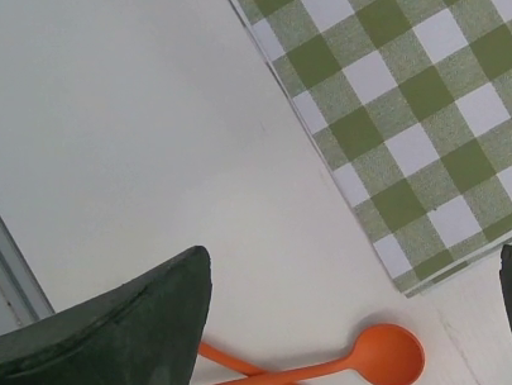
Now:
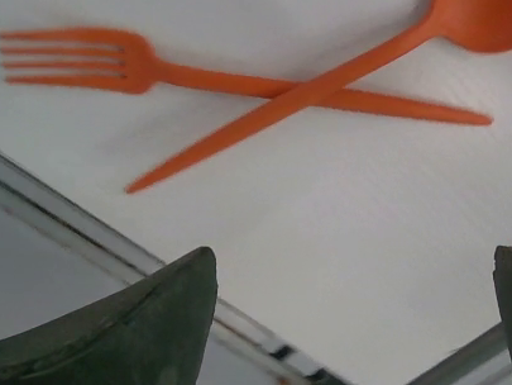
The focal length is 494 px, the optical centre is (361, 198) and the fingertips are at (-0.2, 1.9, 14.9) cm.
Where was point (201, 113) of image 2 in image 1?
[201, 367]
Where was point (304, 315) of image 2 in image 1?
out of view
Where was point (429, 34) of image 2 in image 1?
[348, 366]
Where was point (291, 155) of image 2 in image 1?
out of view
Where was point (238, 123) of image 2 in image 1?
out of view
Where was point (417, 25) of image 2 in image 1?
[343, 359]
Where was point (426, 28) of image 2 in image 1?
[347, 362]
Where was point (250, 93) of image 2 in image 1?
[236, 369]
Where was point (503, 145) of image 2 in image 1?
out of view
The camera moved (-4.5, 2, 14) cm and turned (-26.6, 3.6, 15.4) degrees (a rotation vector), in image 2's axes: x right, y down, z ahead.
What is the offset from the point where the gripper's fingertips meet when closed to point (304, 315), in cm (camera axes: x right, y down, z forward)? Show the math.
Same point in image 1: out of view, so can't triangulate
Depth: about 25.5 cm
Right of the camera = (x - centre x) * depth / focal length = (304 - 361) * 25.5 / 494 = -2.9 cm
Down from the camera = (y - centre y) * depth / focal length = (315 - 198) * 25.5 / 494 = 6.0 cm
Offset = (right, down, depth) - fingertips = (-2.9, 6.0, 25.5) - (-0.2, 1.9, 14.9) = (-2.7, 4.1, 10.6) cm
Between the fingers? no
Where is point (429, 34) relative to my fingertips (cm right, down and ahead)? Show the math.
Same point in image 1: (348, 366)
Lens distortion: small
Without the rotation = (348, 366) rotated by (26.6, -3.6, -15.4) degrees = (331, 135)
Parallax in y = 135 - 34 = 101 px
Pixels from centre = 135 - 198 = -63 px
Depth = (focal length * move down - pixels from centre * move ahead) / parallax = (494 * 2 - (-63) * 14) / 101 = (988 - (-882)) / 101 = 1870 / 101 = 18.5 cm
Right of the camera = (x - centre x) * depth / focal length = (429 - 361) * 18.5 / 494 = 2.5 cm
Down from the camera = (y - centre y) * depth / focal length = (34 - 198) * 18.5 / 494 = -6.1 cm
Offset = (right, down, depth) - fingertips = (2.5, -6.1, 18.5) - (-0.2, 1.9, 14.9) = (2.7, -8.0, 3.6) cm
Between the fingers? no
